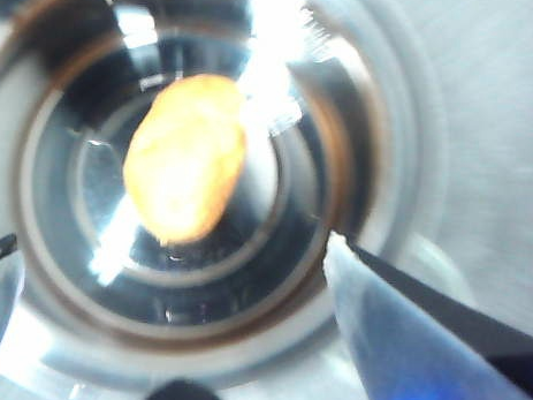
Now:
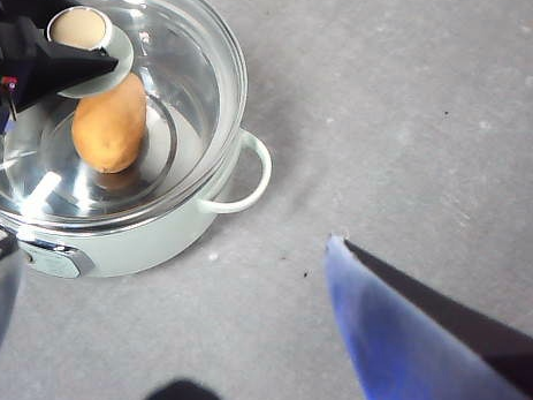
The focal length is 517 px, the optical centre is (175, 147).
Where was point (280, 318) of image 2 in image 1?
out of view
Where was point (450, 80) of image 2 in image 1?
out of view
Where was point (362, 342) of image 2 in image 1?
on the gripper
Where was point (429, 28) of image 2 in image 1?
out of view
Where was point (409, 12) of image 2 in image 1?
out of view
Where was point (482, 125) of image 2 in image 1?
out of view
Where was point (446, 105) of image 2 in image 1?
out of view
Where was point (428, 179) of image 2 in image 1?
out of view
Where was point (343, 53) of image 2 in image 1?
out of view
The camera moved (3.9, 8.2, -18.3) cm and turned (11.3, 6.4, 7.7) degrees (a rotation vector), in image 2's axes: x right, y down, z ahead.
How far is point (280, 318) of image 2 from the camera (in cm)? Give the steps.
Match in image 1: out of view, so can't triangulate
Depth by eye: about 46.5 cm
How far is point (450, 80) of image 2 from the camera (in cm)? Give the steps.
Match in image 1: out of view, so can't triangulate
Depth by eye: about 57.1 cm
